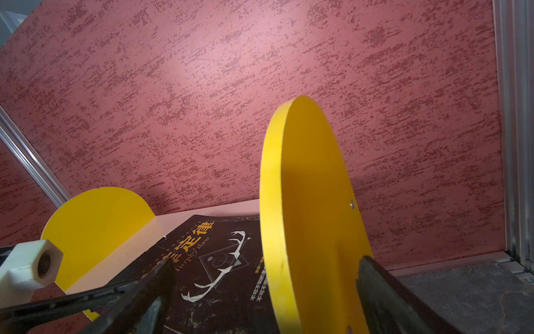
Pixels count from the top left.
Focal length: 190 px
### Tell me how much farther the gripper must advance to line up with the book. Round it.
0.04 meters

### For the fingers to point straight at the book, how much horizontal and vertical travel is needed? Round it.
Left: 0.04 meters and down: 0.10 meters

